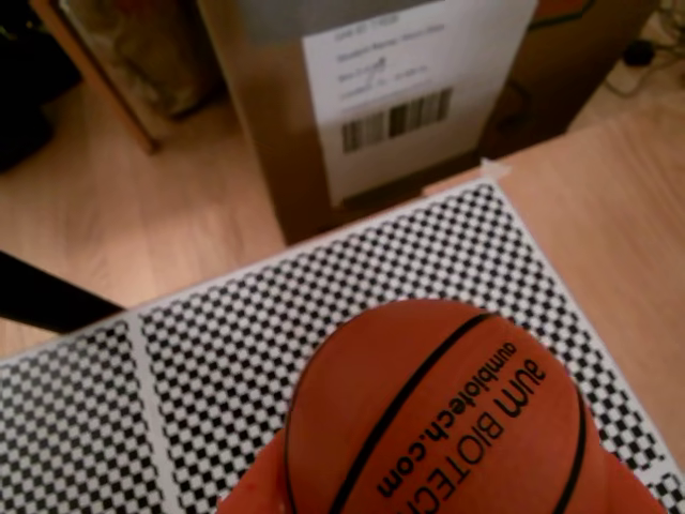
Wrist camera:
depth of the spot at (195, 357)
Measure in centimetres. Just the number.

24.4

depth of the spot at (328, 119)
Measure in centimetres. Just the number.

36.4

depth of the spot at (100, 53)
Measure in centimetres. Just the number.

72.3

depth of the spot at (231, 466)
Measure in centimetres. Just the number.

22.2

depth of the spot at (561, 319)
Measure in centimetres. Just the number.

24.6

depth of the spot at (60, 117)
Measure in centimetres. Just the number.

94.1

